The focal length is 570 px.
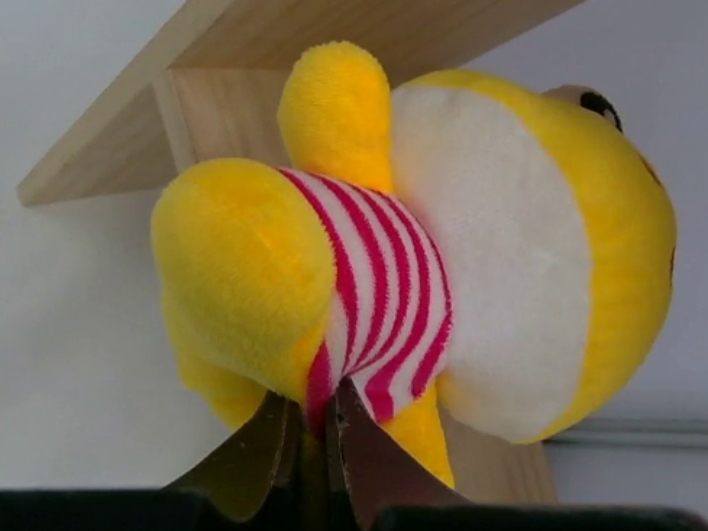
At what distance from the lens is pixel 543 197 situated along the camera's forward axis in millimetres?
148

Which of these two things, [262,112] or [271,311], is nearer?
[271,311]

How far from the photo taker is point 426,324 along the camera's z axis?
14.3 cm

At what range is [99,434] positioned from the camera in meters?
0.38

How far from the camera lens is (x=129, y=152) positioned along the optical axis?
326 mm

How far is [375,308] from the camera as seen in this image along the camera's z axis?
0.12 meters

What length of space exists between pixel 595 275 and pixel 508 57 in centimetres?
47.1

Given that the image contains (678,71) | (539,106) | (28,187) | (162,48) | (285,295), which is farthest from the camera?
(678,71)

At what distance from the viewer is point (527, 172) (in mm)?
149

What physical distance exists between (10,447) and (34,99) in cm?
23.9

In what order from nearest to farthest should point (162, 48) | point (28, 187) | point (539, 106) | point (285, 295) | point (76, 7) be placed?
point (285, 295) → point (539, 106) → point (162, 48) → point (28, 187) → point (76, 7)

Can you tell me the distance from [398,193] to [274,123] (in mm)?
122

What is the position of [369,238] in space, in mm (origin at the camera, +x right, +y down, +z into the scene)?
(3, -6, 126)

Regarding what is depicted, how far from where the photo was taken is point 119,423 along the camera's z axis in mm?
391

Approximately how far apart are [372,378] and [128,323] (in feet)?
1.07

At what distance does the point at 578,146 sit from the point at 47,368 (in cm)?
35.3

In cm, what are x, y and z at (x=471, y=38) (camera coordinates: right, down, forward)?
(6.1, -11.9, 30.8)

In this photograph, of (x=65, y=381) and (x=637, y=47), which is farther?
(x=637, y=47)

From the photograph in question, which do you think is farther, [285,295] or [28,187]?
[28,187]

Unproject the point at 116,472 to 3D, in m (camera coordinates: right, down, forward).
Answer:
(-0.167, 0.146, 0.382)

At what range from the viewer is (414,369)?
0.14 metres

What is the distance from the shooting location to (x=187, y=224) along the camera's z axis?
4.20 inches

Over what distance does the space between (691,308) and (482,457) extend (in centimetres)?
39.9
